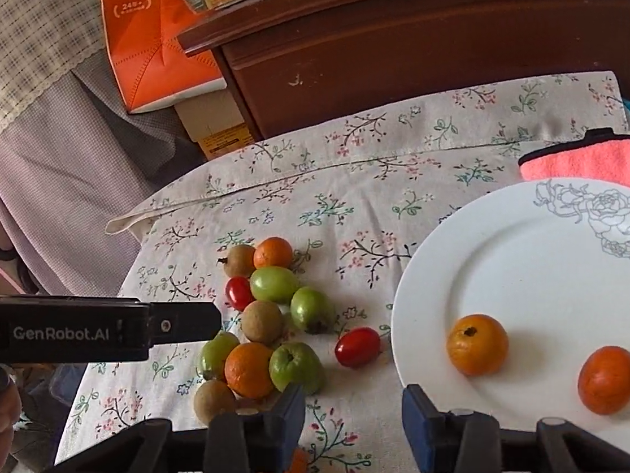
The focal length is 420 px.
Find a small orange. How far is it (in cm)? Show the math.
Location: (476, 342)
Edge pixels: (446, 345), (508, 345)
Apparent span = 508 − 446 = 62 px
Real span ≈ 3.1 cm
Distance = focal length × real span / apparent span = 420 × 3.1 / 62 = 21.0 cm
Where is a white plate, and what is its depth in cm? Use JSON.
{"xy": [579, 267], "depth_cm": 22.7}
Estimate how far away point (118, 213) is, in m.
0.568
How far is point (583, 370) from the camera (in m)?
0.173
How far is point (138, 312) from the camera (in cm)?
14.3
